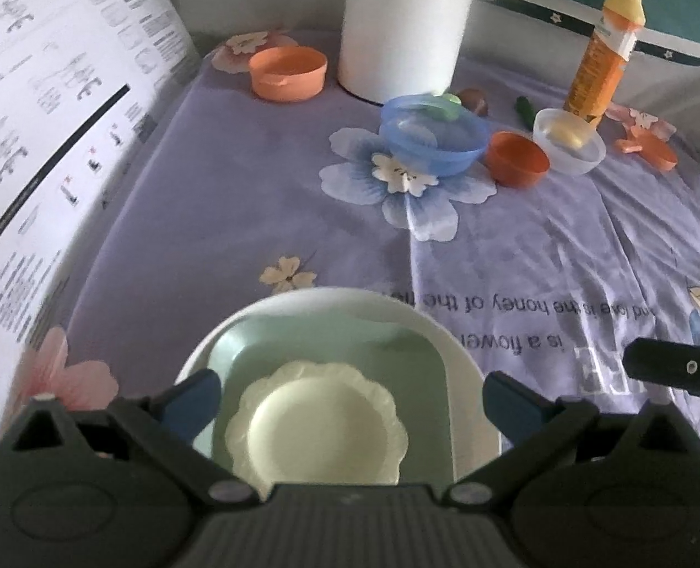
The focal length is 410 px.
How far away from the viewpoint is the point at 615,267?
0.332m

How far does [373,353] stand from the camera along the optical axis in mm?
249

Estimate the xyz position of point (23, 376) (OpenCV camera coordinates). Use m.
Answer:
(-0.255, 0.075, 0.239)

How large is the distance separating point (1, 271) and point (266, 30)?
501mm

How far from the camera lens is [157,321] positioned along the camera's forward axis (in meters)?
0.263

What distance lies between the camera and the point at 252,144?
379 millimetres

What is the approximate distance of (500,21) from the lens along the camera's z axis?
1.480ft

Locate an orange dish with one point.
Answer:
(289,72)

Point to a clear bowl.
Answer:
(570, 149)

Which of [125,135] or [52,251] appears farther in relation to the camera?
[125,135]

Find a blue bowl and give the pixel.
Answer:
[435, 141]

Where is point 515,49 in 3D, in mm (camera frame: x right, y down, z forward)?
(238, -334, 481)

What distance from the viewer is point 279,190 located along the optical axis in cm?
34.4

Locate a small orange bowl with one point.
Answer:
[517,160]

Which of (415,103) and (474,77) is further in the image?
(474,77)

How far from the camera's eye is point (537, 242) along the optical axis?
0.338 m

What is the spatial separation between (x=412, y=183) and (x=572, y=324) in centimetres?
19.0

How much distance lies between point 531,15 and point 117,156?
54.9 centimetres

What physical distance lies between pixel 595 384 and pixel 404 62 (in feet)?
1.229

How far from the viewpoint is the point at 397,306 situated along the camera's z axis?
0.854 ft

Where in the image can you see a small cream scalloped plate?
(319, 427)

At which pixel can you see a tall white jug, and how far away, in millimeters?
[407,4], 349 millimeters

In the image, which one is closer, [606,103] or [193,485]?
[193,485]
